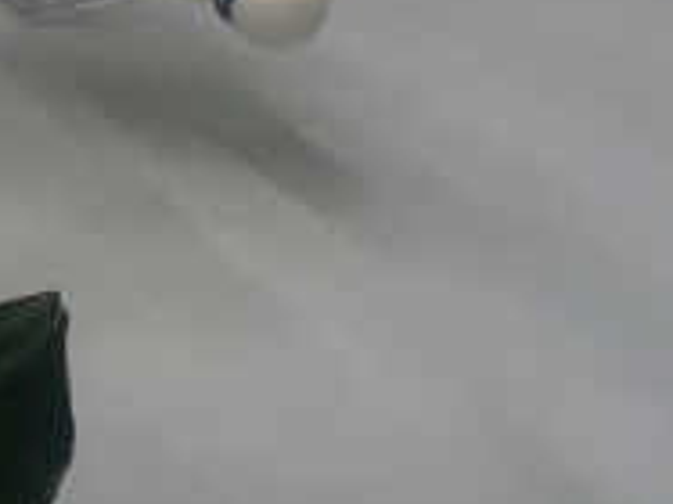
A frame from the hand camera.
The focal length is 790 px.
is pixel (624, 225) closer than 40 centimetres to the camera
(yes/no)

Yes.

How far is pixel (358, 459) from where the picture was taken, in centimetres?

18.5 centimetres.

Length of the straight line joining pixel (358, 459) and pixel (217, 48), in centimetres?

21.7 centimetres.

